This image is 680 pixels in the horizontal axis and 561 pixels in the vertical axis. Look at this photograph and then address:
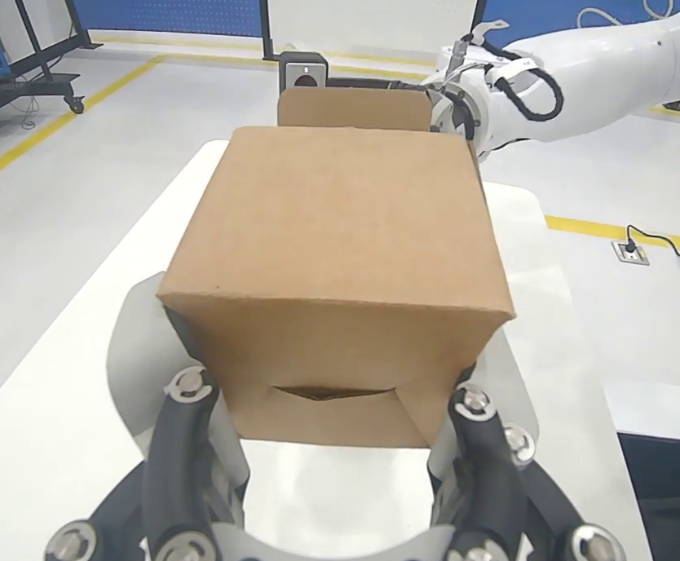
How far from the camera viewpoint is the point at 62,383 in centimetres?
35.7

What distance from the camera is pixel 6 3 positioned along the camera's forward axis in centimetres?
236.0

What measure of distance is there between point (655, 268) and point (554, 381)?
1.45 metres

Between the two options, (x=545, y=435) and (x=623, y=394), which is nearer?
(x=545, y=435)

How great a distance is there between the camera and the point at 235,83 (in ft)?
8.51

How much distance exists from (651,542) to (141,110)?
2.73 metres

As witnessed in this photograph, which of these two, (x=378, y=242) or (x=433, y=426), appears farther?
(x=433, y=426)

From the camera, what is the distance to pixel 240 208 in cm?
10.5

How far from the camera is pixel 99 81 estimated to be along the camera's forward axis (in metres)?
2.56

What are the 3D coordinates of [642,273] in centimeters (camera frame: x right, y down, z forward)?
(114.2, -2.8, 144.7)

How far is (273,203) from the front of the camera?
10.6 centimetres

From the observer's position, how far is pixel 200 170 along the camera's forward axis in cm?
64.7

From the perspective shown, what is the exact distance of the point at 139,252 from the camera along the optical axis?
1.631 feet

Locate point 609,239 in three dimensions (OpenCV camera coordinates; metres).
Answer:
(1.103, -0.170, 1.588)

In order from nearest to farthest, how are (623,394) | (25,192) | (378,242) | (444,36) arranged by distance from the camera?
(378,242), (623,394), (25,192), (444,36)

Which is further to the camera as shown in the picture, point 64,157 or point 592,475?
point 64,157

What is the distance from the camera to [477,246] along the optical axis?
9.6cm

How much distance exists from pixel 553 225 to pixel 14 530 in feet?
6.02

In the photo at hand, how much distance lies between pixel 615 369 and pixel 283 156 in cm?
135.6

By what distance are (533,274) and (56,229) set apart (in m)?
1.65

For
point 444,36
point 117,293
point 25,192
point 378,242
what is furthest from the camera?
point 444,36

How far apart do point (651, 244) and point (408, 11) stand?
81.90 inches

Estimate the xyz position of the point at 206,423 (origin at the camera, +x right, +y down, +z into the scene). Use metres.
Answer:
(-0.028, 0.030, 0.080)
